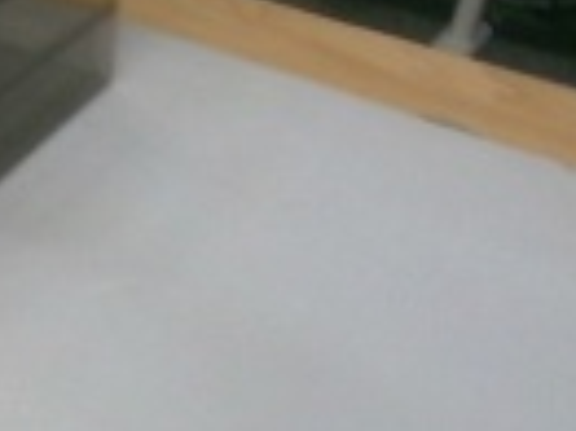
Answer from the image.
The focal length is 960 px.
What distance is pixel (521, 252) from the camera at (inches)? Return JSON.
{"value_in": 13.3}

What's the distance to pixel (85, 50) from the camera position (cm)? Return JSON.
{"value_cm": 34.9}

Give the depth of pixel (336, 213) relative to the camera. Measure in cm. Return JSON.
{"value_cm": 33.9}

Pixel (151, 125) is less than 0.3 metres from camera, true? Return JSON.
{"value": false}

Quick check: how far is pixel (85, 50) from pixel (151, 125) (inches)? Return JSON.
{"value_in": 1.5}

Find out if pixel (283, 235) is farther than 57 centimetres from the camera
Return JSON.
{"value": false}

